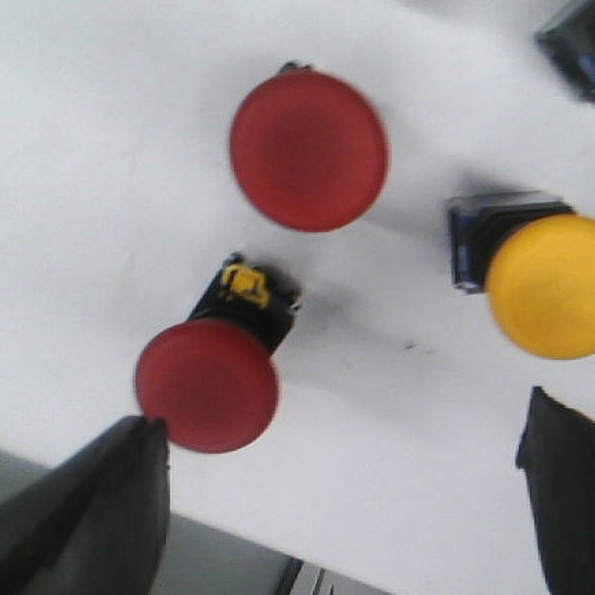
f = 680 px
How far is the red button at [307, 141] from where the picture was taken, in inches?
The distance between the lens and the red button at [307, 141] is 6.3 in.
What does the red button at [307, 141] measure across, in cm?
The true width of the red button at [307, 141] is 3.8 cm.
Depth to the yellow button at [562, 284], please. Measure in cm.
The yellow button at [562, 284] is at a depth of 17.1 cm.
